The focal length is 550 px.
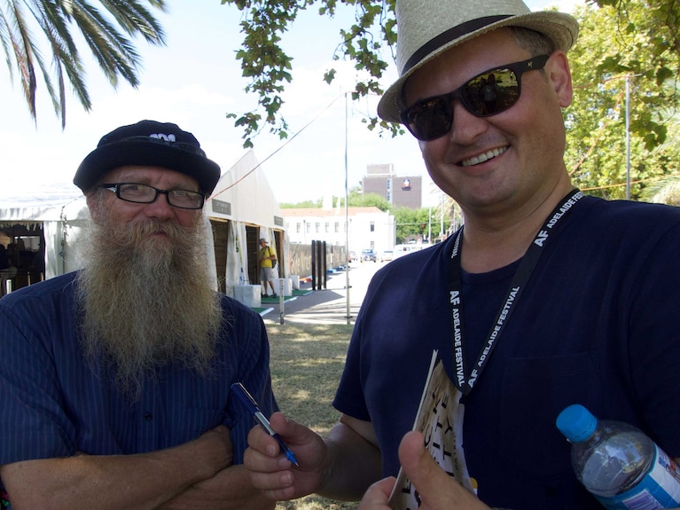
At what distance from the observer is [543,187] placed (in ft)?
4.61

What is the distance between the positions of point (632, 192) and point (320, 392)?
24626 mm

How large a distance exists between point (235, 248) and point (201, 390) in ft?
43.3

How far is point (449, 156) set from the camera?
1442mm

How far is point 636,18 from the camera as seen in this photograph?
9.95 meters

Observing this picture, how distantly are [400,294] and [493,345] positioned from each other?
18.1 inches

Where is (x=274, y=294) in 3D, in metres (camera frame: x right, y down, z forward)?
(-2.30, 1.37, 19.27)

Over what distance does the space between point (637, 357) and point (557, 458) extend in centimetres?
28

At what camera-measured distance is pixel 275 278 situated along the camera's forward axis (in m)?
18.9

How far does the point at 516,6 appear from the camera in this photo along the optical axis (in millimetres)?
1388

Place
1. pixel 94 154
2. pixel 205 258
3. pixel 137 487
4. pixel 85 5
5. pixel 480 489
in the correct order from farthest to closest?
pixel 85 5 > pixel 205 258 > pixel 94 154 > pixel 137 487 > pixel 480 489

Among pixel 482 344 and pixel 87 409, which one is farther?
pixel 87 409

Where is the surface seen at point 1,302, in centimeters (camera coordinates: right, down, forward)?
(-122, 17, 201)

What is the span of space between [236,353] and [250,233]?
17284 mm

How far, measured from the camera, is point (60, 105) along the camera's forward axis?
1072cm

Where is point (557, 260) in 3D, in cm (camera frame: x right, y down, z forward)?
(51, 1, 127)

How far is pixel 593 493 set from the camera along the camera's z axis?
974mm

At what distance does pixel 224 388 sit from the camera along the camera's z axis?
2.17 m

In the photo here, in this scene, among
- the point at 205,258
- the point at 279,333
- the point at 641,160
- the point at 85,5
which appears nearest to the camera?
the point at 205,258

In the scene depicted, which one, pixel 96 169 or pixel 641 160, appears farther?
pixel 641 160

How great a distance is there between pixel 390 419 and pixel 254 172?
15246 millimetres

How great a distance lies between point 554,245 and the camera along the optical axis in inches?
51.4
